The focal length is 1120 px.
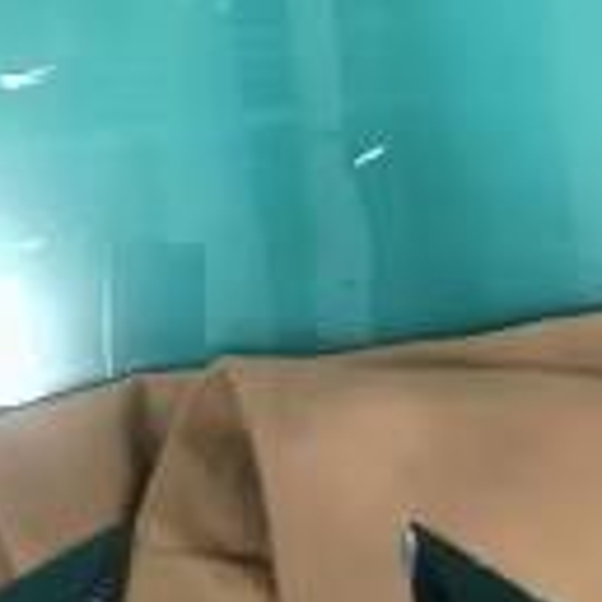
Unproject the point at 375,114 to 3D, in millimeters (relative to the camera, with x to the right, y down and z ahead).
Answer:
(16, -40, 244)

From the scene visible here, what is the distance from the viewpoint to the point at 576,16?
0.25 meters

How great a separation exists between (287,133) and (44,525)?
0.10m

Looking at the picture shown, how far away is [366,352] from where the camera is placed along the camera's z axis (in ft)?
0.79

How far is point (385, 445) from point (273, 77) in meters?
0.08

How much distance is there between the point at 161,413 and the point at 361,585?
0.06 m

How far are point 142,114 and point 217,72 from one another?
18 mm

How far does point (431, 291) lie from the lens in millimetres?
245

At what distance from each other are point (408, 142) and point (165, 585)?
4.21 inches

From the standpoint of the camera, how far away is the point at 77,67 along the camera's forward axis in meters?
0.24

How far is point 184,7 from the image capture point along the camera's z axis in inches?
9.43

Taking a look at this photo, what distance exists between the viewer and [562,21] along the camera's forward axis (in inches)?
9.79

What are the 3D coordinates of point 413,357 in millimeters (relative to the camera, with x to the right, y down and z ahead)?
(24, 12, 241)

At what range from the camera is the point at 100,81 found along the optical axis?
237mm

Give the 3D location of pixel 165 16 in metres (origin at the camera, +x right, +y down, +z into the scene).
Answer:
(-0.028, -0.060, 0.239)

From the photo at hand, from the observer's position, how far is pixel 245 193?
0.24 meters

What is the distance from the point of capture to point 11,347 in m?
0.23

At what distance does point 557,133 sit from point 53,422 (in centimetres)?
12.5
